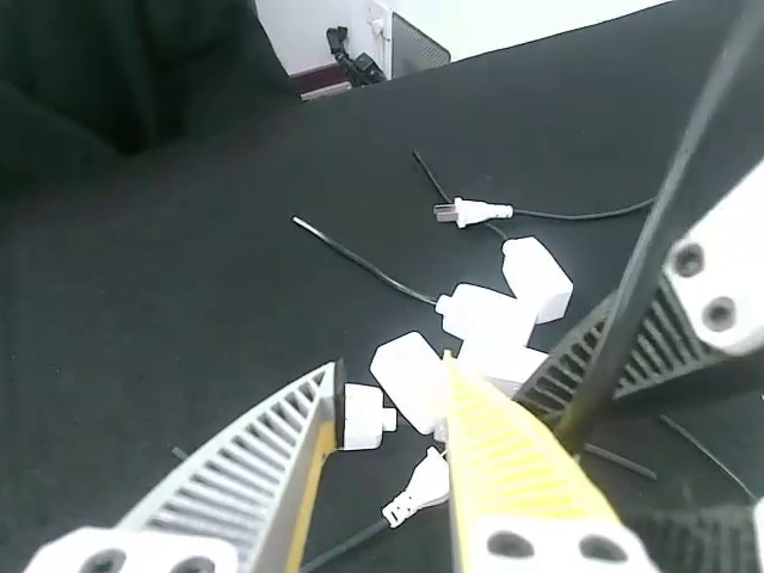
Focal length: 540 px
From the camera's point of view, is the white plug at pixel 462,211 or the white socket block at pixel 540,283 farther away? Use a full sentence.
Of the white socket block at pixel 540,283 and the white plug at pixel 462,211, the camera is farther from the white plug.
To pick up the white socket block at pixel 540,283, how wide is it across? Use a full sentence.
For the white socket block at pixel 540,283, the width is 0.030 m.
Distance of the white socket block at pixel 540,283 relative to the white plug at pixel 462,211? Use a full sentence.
Taking depth into account, the white plug at pixel 462,211 and the white socket block at pixel 540,283 are 0.075 m apart.
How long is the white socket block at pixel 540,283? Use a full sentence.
In real life, the white socket block at pixel 540,283 is about 0.057 m long.
